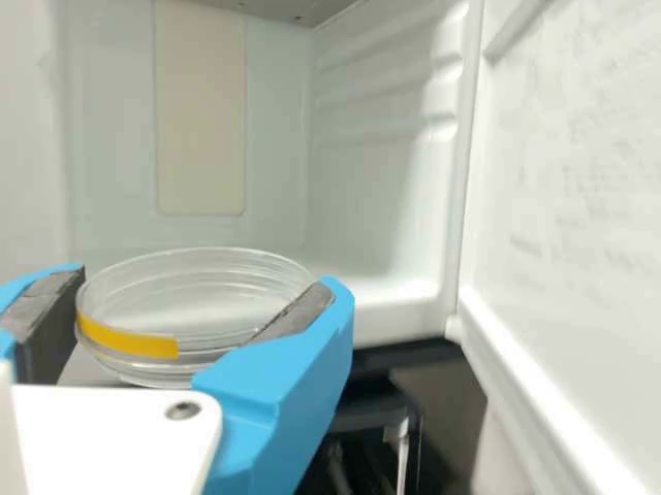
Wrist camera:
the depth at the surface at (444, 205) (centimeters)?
around 36.1 centimeters
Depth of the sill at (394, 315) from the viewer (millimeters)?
around 360 millimeters
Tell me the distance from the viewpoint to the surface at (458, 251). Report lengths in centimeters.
around 36.1 centimeters
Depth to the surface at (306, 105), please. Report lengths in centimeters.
around 58.9 centimeters
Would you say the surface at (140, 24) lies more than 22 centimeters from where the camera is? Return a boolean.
true
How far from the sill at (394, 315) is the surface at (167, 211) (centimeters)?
around 31.2 centimeters
